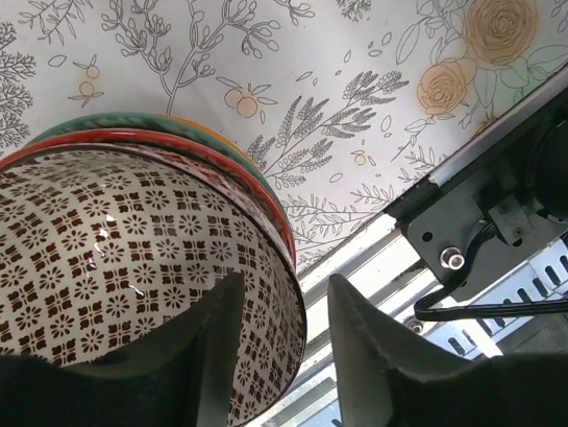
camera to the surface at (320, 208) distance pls From the viewpoint of this photo, the surface at (320, 208) is 23.2 centimeters away.
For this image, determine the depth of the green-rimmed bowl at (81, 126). Relative to the camera, the green-rimmed bowl at (81, 126) sits at a depth of 12.1 centimeters.
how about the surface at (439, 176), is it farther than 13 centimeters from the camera yes
